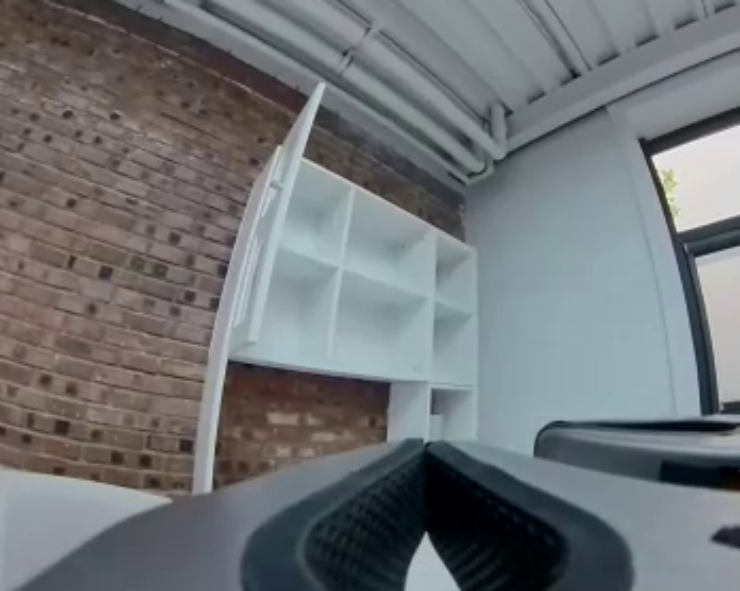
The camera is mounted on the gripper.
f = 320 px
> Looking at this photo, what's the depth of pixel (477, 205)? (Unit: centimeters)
208.2 cm
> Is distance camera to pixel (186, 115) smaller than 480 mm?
nope
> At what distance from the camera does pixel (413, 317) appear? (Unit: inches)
51.3 in
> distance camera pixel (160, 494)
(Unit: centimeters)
84.9 cm
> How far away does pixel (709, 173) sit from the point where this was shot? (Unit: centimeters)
110.4 cm
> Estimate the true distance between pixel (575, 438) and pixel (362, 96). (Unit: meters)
1.785 m
